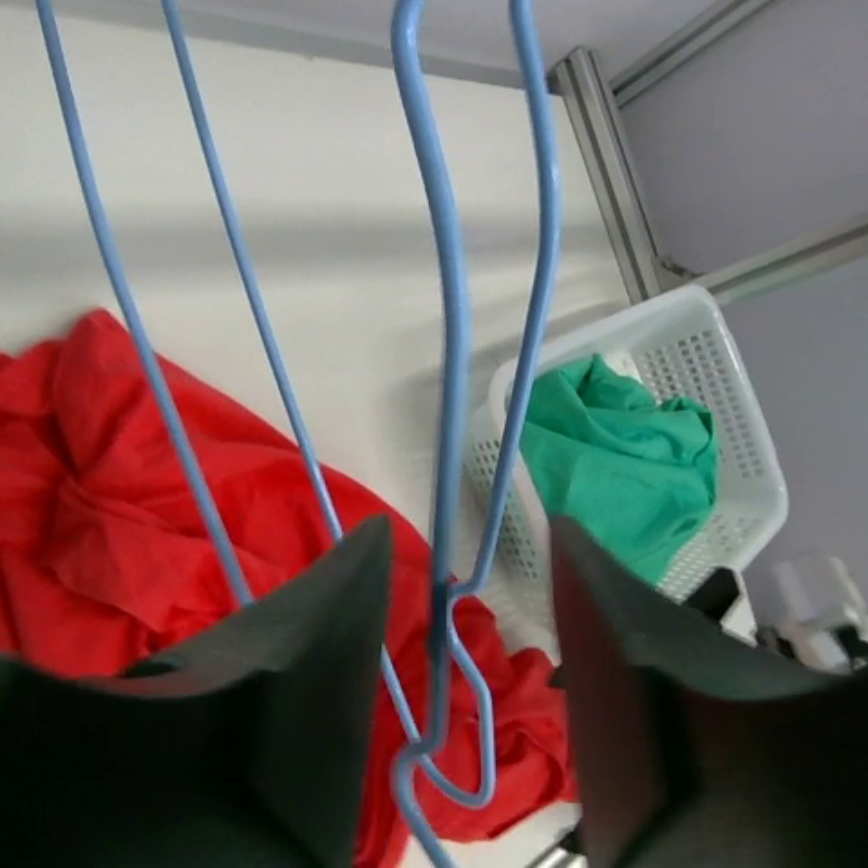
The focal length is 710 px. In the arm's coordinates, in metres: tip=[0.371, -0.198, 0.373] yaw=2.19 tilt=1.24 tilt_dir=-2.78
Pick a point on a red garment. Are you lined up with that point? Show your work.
Red garment: pixel (51, 543)
Spot straight below the gripper: (135, 594)
Error right in the picture ≈ -0.040 m
Error up in the picture ≈ 0.027 m
Picture right, in the arm's axes = (cos(yaw), sin(yaw)) = (cos(2.19), sin(2.19)) = (-0.580, 0.814)
Picture up, in the arm's axes = (-sin(yaw), cos(yaw)) = (-0.814, -0.580)
Move = error right × picture right + error up × picture up = -0.040 × (-0.580, 0.814) + 0.027 × (-0.814, -0.580) = (0.001, -0.048) m
Target = tip + move = (0.371, -0.198) + (0.001, -0.048) = (0.372, -0.246) m
Distance to move = √(0.001² + (-0.048)²) = 0.048 m
Lined up (within 0.02 m)? 0.048 ≥ 0.02, so no
